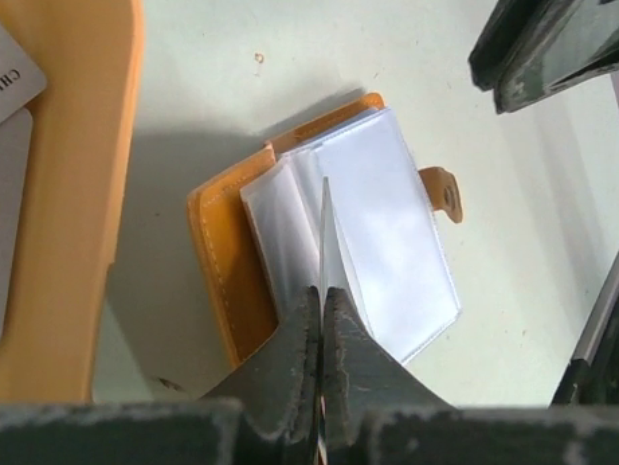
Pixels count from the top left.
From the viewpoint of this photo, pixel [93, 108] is 122 millimetres away.
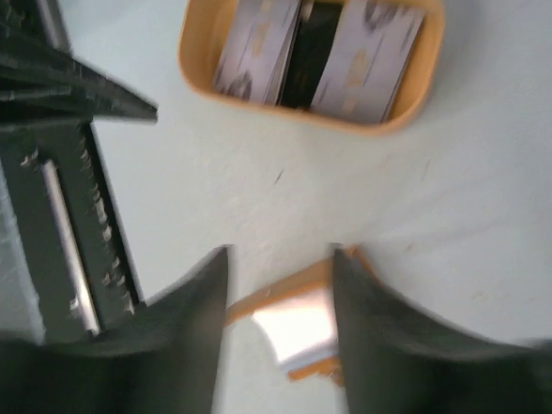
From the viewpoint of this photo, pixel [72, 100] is 186 millimetres away.
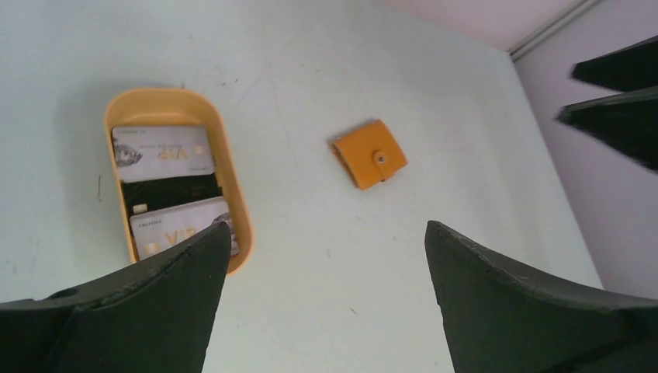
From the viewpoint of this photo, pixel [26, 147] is 283 millimetres away.
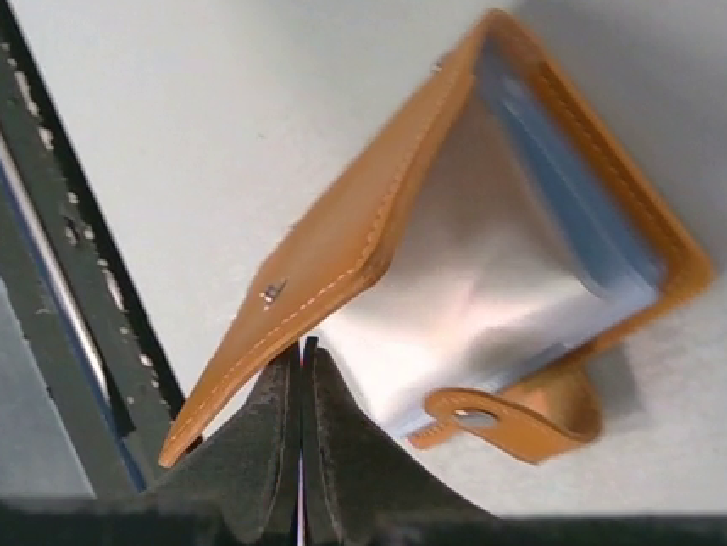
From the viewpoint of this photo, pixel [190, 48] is 240 millimetres away.
